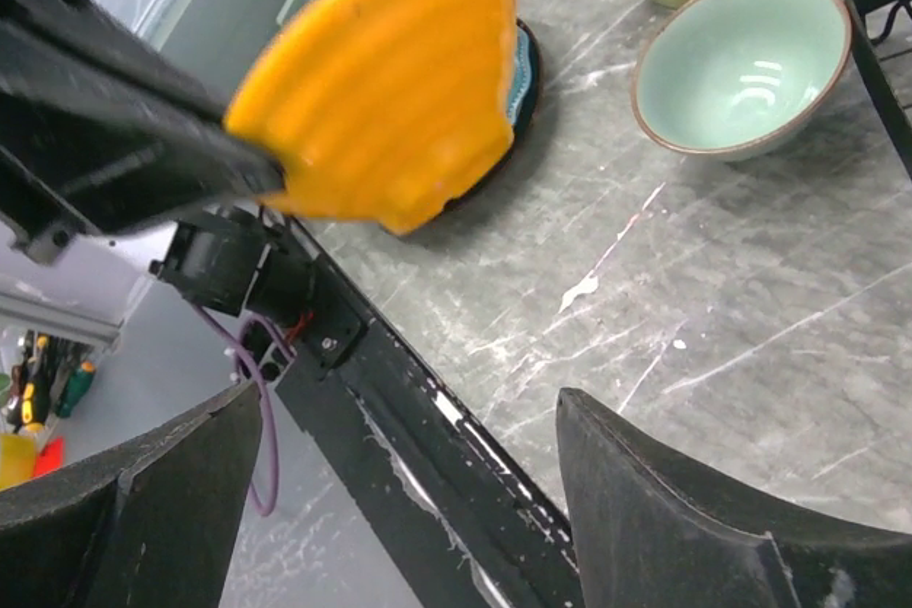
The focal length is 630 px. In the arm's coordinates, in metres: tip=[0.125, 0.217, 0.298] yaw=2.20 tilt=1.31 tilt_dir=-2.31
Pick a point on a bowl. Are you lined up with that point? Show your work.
Bowl: at (742, 63)
Where the gripper would land if lowered vertically: (721, 499)
Offset right in the picture ≈ 0.062 m
Offset up in the picture ≈ 0.263 m
Picture right, in the arm's axes = (cos(yaw), sin(yaw)) = (cos(2.20), sin(2.20)) = (-0.589, 0.808)
Picture up, in the arm's axes = (-sin(yaw), cos(yaw)) = (-0.808, -0.589)
Move = offset right × picture right + offset up × picture up = 0.062 × (-0.589, 0.808) + 0.263 × (-0.808, -0.589) = (-0.249, -0.105) m
Goal = tip + move = (0.125, 0.217) + (-0.249, -0.105) = (-0.124, 0.112) m
Distance to move = √((-0.249)² + (-0.105)²) = 0.270 m
Lined up (within 0.02 m)? 0.270 ≥ 0.02, so no
